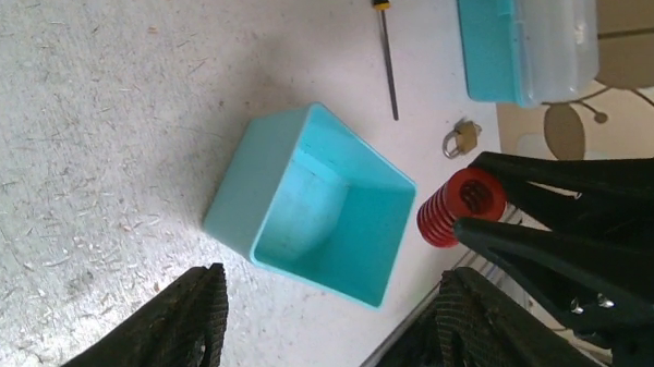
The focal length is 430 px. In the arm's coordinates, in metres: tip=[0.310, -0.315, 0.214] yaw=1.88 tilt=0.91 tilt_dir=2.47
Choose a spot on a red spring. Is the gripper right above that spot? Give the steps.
Red spring: at (472, 195)
Spot straight below the gripper: (72, 203)
Error right in the picture ≈ 0.106 m
Error up in the picture ≈ 0.010 m
Picture right, in the arm's axes = (cos(yaw), sin(yaw)) = (cos(1.88), sin(1.88)) = (-0.304, 0.953)
Picture up, in the arm's axes = (-sin(yaw), cos(yaw)) = (-0.953, -0.304)
Move = error right × picture right + error up × picture up = 0.106 × (-0.304, 0.953) + 0.010 × (-0.953, -0.304) = (-0.042, 0.098) m
Goal = tip + move = (0.310, -0.315) + (-0.042, 0.098) = (0.268, -0.217) m
Distance to move = √((-0.042)² + 0.098²) = 0.107 m
Lined up (within 0.02 m)? 0.107 ≥ 0.02, so no
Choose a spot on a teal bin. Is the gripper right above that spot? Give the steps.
Teal bin: at (310, 202)
Spot straight below the gripper: (72, 203)
Error right in the picture ≈ 0.183 m
Error up in the picture ≈ -0.016 m
Picture right, in the arm's axes = (cos(yaw), sin(yaw)) = (cos(1.88), sin(1.88)) = (-0.304, 0.953)
Picture up, in the arm's axes = (-sin(yaw), cos(yaw)) = (-0.953, -0.304)
Move = error right × picture right + error up × picture up = 0.183 × (-0.304, 0.953) + (-0.016) × (-0.953, -0.304) = (-0.040, 0.179) m
Goal = tip + move = (0.310, -0.315) + (-0.040, 0.179) = (0.270, -0.136) m
Distance to move = √((-0.040)² + 0.179²) = 0.183 m
Lined up (within 0.02 m)? 0.183 ≥ 0.02, so no
